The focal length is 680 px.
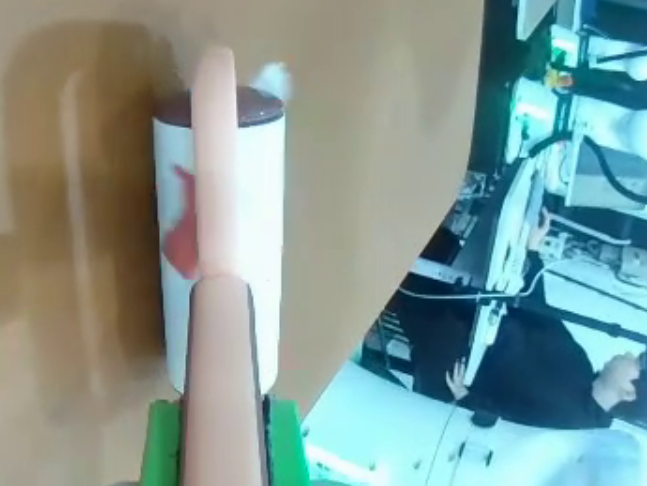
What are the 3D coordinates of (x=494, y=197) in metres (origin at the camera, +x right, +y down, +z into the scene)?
(0.438, -0.115, 1.704)

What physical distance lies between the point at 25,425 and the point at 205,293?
76 mm

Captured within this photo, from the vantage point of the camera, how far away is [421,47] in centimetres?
47.2

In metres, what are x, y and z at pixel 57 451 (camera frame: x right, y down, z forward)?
(-0.085, 0.068, 0.201)

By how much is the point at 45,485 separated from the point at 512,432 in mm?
554

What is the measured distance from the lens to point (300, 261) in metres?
0.353

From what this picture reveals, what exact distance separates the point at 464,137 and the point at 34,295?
0.563 m

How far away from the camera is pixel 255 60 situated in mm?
262

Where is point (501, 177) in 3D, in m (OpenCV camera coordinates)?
(0.444, -0.162, 1.649)

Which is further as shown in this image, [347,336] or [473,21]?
[473,21]

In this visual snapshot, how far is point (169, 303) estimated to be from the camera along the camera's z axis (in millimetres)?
207

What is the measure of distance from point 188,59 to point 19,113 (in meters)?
0.076

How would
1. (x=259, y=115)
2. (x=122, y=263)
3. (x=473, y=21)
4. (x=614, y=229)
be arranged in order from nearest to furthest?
(x=259, y=115), (x=122, y=263), (x=473, y=21), (x=614, y=229)

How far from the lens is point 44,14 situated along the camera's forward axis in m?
0.156

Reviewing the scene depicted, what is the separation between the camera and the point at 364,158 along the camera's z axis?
16.06 inches

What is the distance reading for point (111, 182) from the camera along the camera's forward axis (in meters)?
0.197

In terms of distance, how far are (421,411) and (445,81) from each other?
12.98 inches

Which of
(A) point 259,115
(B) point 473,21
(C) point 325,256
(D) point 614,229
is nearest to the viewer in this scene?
(A) point 259,115

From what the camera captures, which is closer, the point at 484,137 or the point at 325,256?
the point at 325,256

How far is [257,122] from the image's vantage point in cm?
18.1

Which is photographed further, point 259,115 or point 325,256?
point 325,256

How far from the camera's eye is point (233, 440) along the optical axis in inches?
5.01
